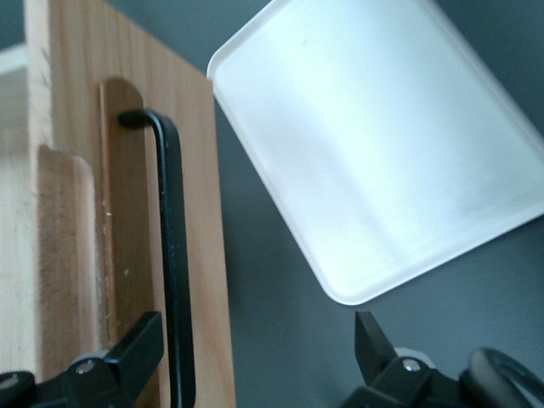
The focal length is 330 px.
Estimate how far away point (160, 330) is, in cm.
13.9
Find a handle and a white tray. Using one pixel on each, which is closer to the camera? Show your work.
Handle: pixel (137, 119), depth ≈ 16.4 cm
White tray: pixel (395, 157), depth ≈ 38.4 cm
Comparison: 16.4 < 38.4
Closer to the camera: handle
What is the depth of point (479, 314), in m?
0.349
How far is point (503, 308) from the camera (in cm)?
34.1
